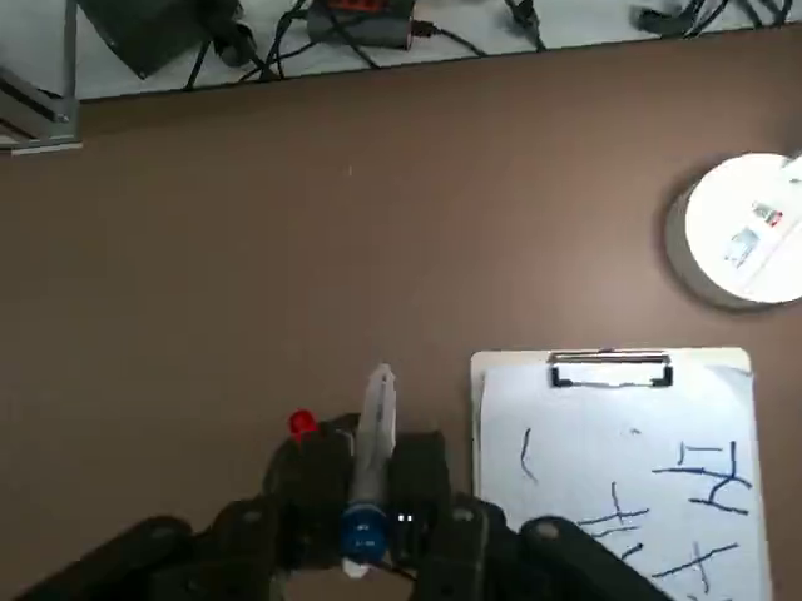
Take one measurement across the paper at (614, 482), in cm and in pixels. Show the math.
Actual span ≈ 21.4 cm
Edges: (481, 485), (758, 480)
Apparent span = √((758 - 481)² + (485 - 480)²) = 277 px
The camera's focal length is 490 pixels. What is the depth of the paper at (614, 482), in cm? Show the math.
Distance = focal length × actual span / apparent span = 490 × 21.4 / 277 = 37.9 cm
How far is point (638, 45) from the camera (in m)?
0.428
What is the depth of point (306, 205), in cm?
43.2
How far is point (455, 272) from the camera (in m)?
0.414
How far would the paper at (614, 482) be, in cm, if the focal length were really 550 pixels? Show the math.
Distance = focal length × actual span / apparent span = 550 × 21.4 / 277 = 42.5 cm
